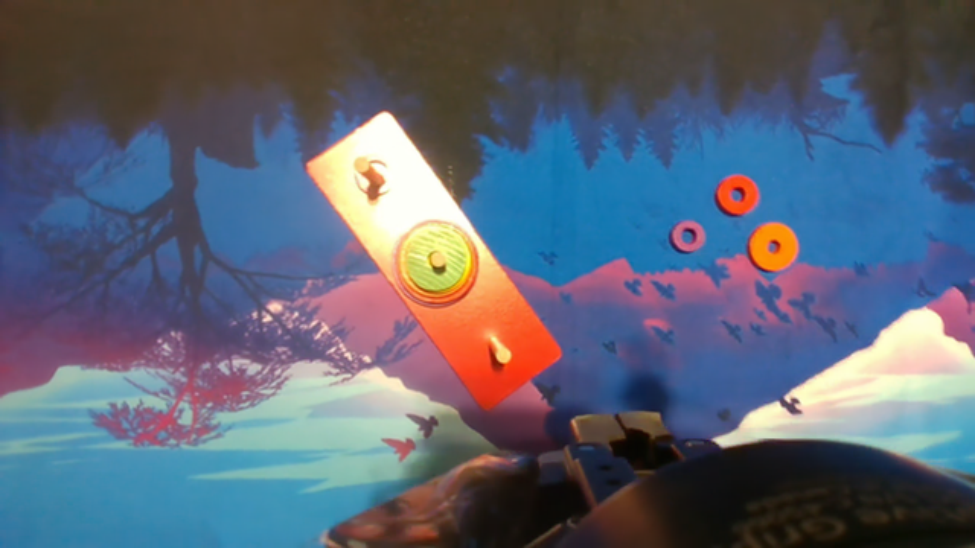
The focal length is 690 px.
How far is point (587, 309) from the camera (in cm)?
42.3
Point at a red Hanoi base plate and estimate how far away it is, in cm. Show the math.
Location: (381, 184)
Edges: (346, 139), (524, 382)
Apparent span = sqrt((524 - 346)^2 + (382 - 139)^2) = 301 px
True span: about 18.0 cm
Distance from the camera = focal length * true span / apparent span = 690 * 18.0 / 301 = 41.3 cm
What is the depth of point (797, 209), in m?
0.435
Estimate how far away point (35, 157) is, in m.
0.397
